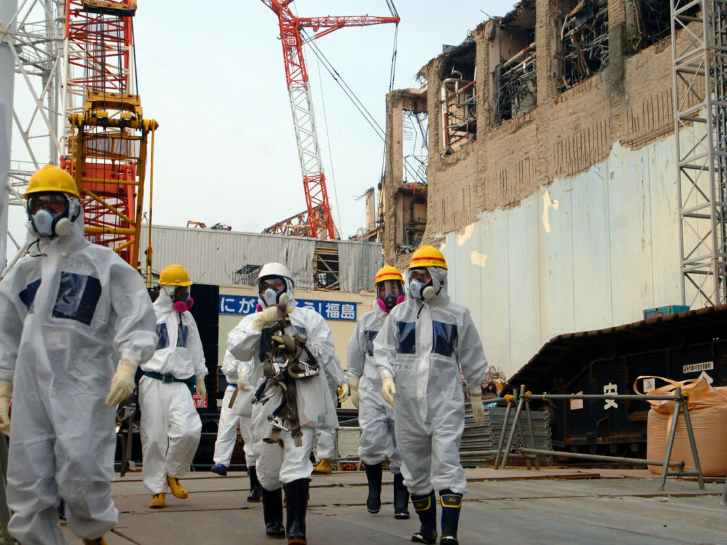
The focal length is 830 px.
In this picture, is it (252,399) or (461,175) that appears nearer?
(252,399)

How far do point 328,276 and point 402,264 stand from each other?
388cm

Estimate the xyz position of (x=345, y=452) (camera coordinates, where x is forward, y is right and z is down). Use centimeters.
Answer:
(1432, -31, 310)

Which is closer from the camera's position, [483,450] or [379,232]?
[483,450]

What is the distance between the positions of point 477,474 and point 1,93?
14942 mm

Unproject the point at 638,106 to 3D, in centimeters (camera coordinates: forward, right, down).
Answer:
(2548, 848, -510)

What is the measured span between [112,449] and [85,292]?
87cm

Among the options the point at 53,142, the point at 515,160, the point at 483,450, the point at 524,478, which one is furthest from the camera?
the point at 515,160

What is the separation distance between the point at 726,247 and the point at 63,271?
65.0 feet

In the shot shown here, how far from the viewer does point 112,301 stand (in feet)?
15.6

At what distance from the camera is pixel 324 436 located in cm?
719

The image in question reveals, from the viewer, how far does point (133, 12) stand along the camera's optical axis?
3365cm

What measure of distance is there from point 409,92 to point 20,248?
26167 mm

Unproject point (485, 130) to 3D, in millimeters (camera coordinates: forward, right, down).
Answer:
(35202, 5165, -6024)

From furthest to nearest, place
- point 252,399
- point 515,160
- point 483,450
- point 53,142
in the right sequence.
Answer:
point 515,160
point 53,142
point 483,450
point 252,399

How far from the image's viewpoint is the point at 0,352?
463 centimetres

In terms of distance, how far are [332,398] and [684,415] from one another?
4.90m

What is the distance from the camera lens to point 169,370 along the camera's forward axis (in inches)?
302

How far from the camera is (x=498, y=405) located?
17223 millimetres

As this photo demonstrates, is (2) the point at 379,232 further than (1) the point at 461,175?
Yes

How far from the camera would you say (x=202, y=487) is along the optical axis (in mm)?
8896

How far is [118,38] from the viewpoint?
38720mm

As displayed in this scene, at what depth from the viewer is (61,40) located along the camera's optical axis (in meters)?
23.6
